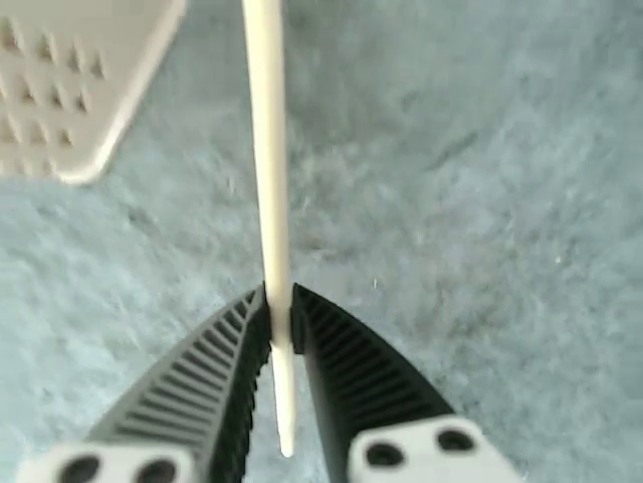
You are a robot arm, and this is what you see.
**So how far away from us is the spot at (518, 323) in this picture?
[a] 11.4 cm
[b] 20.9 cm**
[b]

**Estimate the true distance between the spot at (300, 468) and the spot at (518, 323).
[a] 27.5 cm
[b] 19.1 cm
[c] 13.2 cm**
[c]

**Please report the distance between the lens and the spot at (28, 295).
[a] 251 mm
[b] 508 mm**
[a]

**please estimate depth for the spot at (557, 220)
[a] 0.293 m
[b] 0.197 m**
[b]

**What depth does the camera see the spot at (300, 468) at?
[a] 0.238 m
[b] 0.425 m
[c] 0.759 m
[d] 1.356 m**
[a]

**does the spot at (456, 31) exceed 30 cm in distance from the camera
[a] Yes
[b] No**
[b]

